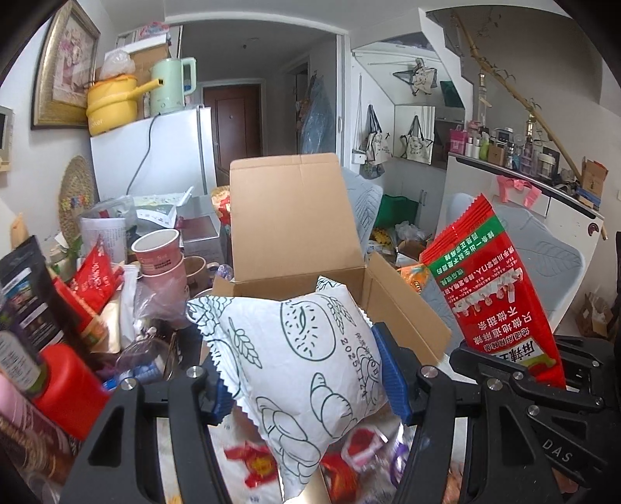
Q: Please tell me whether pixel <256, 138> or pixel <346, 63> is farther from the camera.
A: Pixel <256, 138>.
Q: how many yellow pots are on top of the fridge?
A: There is one yellow pot on top of the fridge.
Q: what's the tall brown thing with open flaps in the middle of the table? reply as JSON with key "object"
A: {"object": "cardboard box"}
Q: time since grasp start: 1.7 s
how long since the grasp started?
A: It has been 1.7 s since the grasp started.
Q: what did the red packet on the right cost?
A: can't tell from the photo
